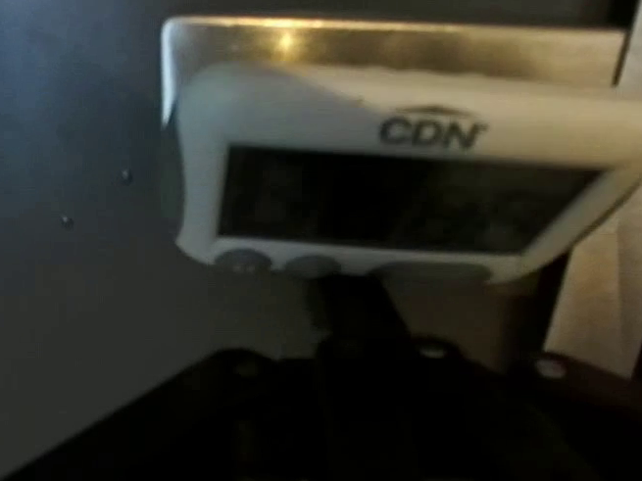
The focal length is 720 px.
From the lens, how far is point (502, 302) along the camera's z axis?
178mm

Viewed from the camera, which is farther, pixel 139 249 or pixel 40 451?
pixel 40 451

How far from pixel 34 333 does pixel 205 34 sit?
91 mm

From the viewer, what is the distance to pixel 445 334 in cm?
18.1

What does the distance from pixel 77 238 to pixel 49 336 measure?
0.094 feet

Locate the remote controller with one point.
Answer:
(545, 134)

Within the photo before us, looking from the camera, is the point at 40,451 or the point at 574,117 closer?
the point at 574,117

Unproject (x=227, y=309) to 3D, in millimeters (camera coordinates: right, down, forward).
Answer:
(-23, 17, 175)

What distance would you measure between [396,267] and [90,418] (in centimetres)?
9.8

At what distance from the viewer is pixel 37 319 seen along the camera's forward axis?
0.564 feet

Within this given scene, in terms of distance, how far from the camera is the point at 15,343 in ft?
0.571

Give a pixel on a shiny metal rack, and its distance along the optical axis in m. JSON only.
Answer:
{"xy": [404, 43], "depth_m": 0.134}

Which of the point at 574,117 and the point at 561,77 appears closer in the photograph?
the point at 574,117

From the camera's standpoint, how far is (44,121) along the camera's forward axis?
0.502 ft

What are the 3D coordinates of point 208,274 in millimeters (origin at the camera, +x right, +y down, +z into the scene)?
(-27, 8, 171)

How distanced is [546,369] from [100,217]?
9.9 centimetres

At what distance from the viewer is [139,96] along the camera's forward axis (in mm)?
153

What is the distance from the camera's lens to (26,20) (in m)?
0.144

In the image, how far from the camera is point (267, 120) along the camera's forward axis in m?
0.101
